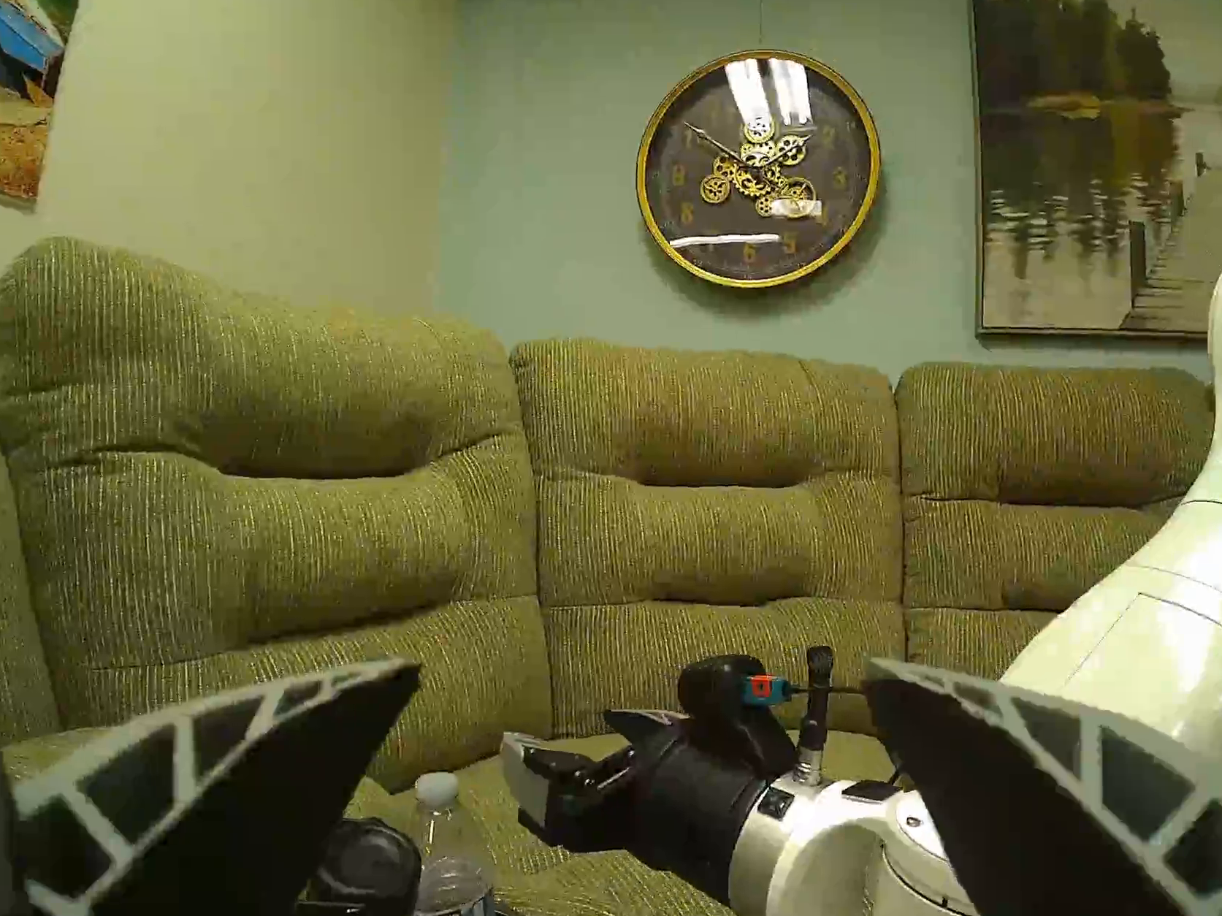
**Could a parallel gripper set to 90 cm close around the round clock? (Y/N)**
Y

